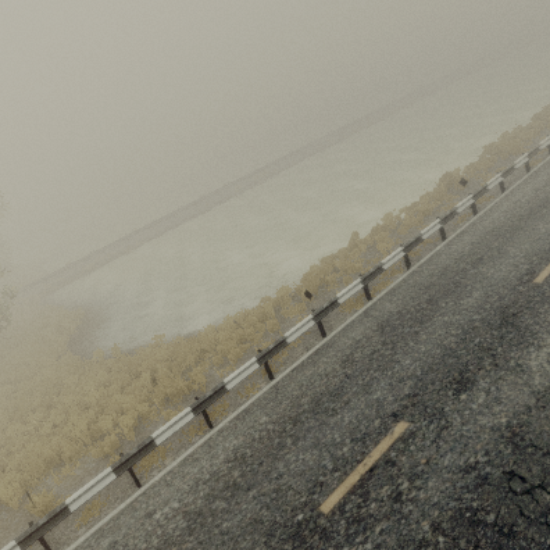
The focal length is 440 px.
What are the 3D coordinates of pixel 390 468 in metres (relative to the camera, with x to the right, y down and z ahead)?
(1.79, 3.10, 7.59)

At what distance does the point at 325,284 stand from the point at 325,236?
7.37 metres

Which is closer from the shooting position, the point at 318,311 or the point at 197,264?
the point at 318,311

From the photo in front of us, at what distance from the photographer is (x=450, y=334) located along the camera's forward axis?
10432 millimetres

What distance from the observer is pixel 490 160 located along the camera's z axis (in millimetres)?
22035

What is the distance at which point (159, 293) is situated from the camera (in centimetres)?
2369

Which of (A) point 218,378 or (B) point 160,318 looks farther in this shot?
(B) point 160,318

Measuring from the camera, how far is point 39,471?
1102cm

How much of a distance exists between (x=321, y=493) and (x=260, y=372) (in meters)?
4.80

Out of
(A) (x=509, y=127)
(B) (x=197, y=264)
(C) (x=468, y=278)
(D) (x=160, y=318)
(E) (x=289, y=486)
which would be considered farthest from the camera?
(A) (x=509, y=127)

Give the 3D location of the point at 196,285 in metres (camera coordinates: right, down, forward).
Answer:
(-4.19, 0.54, 22.85)

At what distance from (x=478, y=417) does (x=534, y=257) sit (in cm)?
594

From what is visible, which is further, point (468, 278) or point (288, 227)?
point (288, 227)

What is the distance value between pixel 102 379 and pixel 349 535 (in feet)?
35.8

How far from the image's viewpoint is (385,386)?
9502mm

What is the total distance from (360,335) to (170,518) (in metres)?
6.19

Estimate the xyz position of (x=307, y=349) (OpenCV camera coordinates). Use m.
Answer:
(0.80, 2.00, 12.37)

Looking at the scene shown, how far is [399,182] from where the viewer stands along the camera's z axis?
27564 millimetres

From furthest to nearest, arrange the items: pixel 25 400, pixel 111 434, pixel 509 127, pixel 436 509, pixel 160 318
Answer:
pixel 509 127 → pixel 160 318 → pixel 25 400 → pixel 111 434 → pixel 436 509
